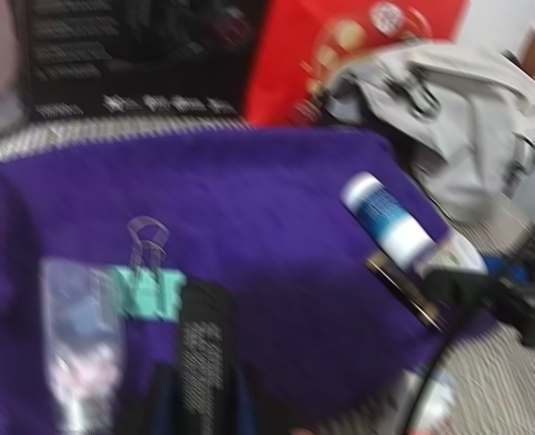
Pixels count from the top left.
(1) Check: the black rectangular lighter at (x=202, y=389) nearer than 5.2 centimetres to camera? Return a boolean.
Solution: false
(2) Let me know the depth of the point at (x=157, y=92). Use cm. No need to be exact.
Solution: 31 centimetres
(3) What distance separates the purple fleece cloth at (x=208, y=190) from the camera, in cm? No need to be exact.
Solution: 27 centimetres
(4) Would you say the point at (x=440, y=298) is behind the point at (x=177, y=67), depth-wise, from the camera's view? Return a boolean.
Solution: false
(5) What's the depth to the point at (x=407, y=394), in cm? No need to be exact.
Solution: 16 centimetres
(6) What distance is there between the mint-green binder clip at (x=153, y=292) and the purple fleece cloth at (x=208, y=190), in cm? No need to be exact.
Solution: 11 centimetres
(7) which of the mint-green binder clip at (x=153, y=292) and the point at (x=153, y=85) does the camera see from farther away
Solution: the point at (x=153, y=85)
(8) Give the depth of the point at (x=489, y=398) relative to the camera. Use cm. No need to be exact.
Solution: 22 centimetres
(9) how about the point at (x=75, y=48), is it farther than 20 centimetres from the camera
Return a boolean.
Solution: true
